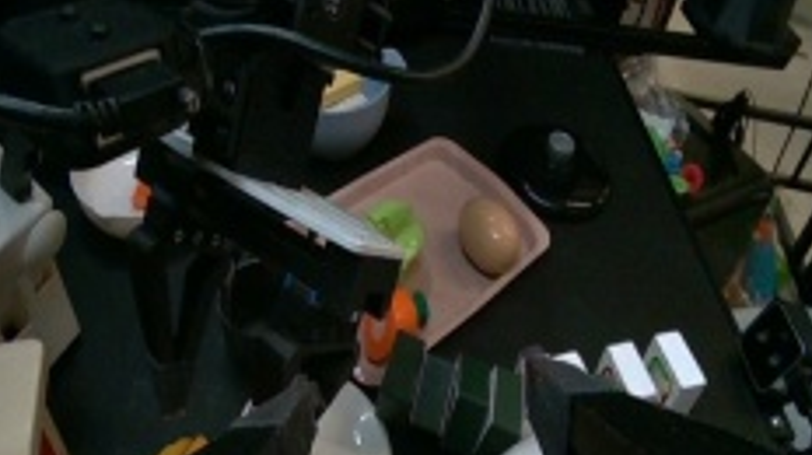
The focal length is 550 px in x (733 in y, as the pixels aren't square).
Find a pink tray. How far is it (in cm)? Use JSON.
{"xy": [435, 176], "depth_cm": 45.9}
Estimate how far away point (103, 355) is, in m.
0.340
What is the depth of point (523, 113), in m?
0.523
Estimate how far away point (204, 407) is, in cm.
32.9
